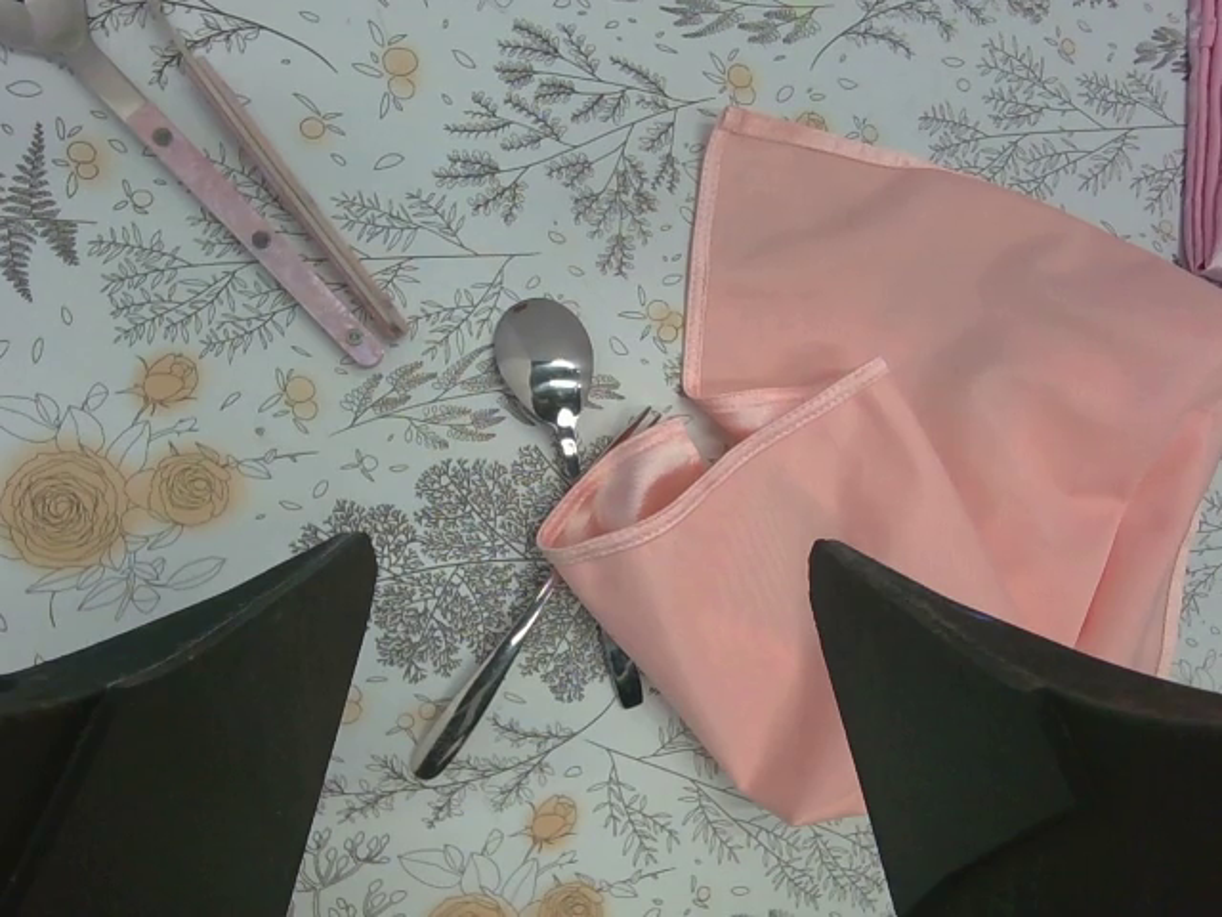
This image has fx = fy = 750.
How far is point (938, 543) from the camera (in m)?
0.285
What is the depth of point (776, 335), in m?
0.316
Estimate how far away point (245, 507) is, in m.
0.272
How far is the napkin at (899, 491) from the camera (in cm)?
32.9
